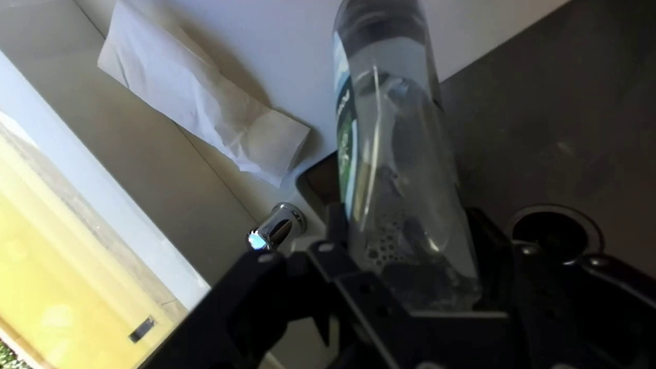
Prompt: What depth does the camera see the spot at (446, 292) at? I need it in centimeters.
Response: 13.6 cm

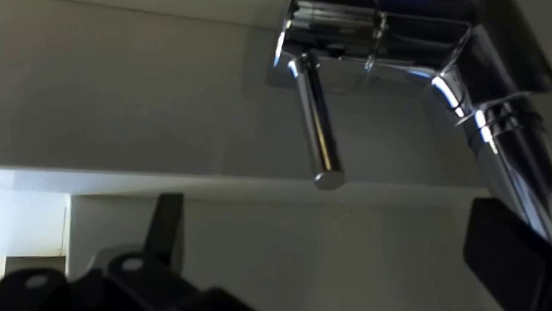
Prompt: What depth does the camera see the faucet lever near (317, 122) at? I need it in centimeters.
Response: 19.1 cm

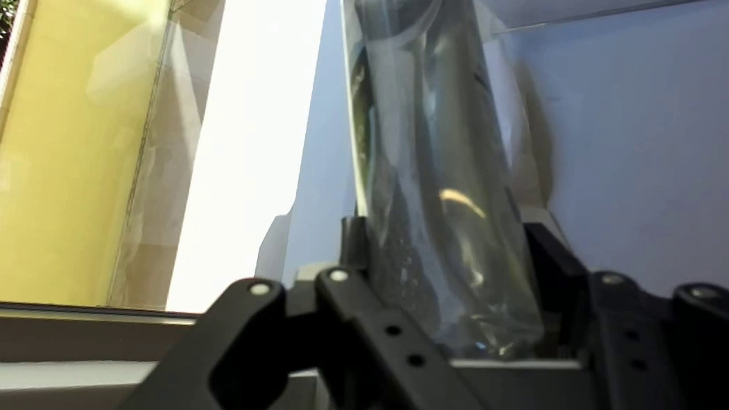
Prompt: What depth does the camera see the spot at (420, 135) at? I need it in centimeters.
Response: 16.6 cm

